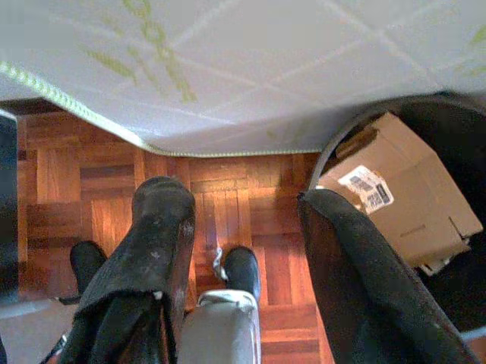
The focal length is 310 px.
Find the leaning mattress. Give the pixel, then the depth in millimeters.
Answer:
(251, 68), 240 millimeters

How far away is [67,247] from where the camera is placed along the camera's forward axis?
0.643 metres

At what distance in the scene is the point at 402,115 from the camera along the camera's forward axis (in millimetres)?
369

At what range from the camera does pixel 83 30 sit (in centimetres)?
18.2

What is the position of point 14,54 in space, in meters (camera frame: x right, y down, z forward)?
(-0.153, -0.084, 0.204)

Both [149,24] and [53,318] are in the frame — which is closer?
[149,24]

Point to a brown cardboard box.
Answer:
[398,190]

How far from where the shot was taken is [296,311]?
619 mm

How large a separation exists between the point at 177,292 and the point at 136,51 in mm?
191

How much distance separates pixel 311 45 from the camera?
21.1cm

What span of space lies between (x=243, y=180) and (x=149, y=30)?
0.467 meters

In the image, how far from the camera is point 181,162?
0.645 meters

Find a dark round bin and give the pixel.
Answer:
(455, 128)

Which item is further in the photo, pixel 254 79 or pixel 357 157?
pixel 357 157

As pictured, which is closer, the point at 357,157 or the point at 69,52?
the point at 69,52

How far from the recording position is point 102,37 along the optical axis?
0.190 meters

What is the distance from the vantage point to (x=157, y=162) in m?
0.647

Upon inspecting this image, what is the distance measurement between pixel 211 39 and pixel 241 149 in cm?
38.9

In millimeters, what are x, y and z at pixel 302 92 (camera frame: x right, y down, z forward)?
(59, -83, 295)

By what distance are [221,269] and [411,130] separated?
436mm
